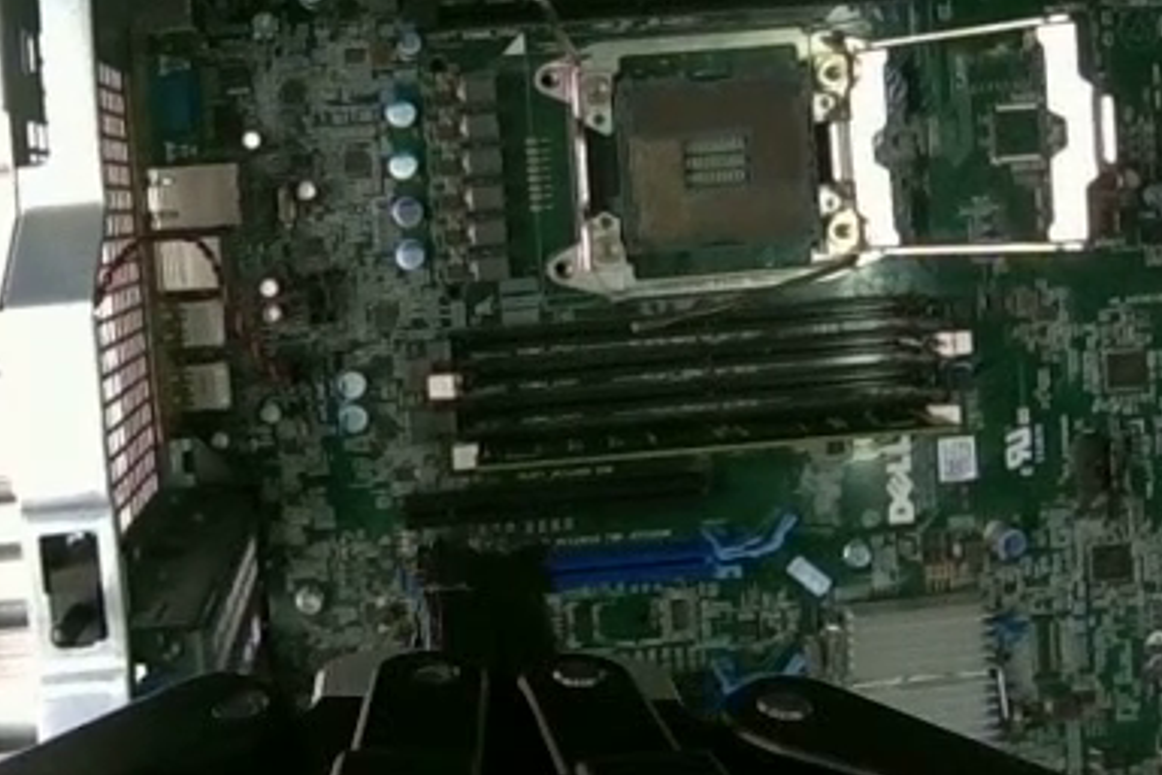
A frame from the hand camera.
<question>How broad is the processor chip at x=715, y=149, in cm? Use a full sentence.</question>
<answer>A grasp on the processor chip at x=715, y=149 requires a jaw opening of about 5.6 centimeters.</answer>
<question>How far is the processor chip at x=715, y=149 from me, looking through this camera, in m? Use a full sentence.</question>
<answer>The processor chip at x=715, y=149 has a depth from the camera of 0.350 meters.</answer>
